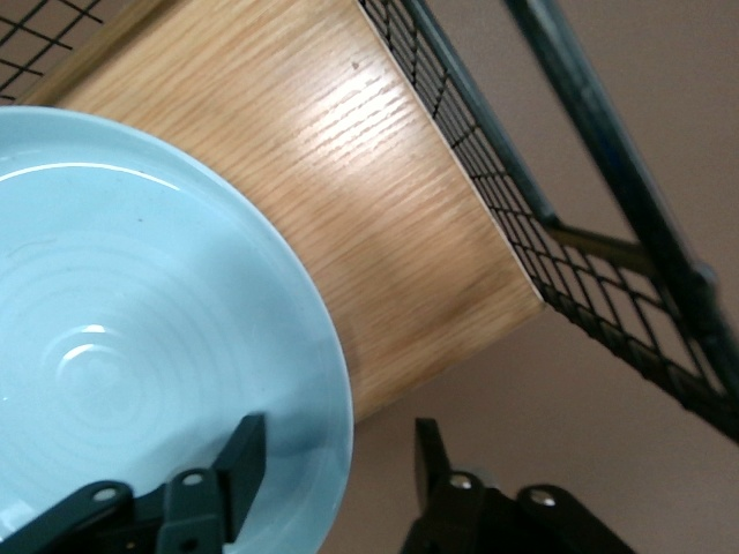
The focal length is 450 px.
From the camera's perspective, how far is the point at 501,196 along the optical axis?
0.808 feet

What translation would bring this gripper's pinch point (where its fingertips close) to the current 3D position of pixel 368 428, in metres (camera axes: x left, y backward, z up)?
(-0.008, -0.174, -0.054)

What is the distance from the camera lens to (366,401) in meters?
0.16

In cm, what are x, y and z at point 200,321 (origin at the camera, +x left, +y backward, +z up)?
(5.8, -15.0, -1.4)

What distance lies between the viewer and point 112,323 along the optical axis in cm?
15.3

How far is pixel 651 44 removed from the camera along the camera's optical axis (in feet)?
0.89

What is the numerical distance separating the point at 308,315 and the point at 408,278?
3.5 cm

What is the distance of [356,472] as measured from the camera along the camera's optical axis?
346 mm

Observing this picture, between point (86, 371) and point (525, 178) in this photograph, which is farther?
point (86, 371)

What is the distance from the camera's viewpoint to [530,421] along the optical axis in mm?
327

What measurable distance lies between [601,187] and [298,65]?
0.758ft

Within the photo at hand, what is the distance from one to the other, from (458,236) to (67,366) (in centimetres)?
14.4

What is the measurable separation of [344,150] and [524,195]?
0.06m

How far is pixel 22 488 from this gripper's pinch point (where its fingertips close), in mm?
123

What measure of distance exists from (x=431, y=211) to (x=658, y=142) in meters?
0.23

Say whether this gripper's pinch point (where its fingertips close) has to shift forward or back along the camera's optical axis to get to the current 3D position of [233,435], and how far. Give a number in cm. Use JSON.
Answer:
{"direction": "back", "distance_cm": 2.3}

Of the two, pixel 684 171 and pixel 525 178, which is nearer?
pixel 525 178

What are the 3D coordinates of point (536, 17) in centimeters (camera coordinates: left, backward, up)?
(-1.8, -4.9, 2.9)

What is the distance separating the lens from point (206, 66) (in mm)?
138

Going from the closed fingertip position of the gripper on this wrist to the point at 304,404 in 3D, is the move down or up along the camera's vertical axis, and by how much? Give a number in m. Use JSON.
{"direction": "up", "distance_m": 0.018}

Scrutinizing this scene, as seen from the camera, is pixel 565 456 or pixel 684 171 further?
pixel 565 456

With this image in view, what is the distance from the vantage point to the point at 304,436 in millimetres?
149

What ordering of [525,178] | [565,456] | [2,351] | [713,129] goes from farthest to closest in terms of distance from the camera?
1. [565,456]
2. [713,129]
3. [2,351]
4. [525,178]

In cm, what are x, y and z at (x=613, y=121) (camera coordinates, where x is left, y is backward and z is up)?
(-2.7, -5.0, 1.8)

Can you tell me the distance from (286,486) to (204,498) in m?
0.05

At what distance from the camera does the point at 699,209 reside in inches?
11.36

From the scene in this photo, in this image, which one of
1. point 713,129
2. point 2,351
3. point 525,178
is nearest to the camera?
point 525,178
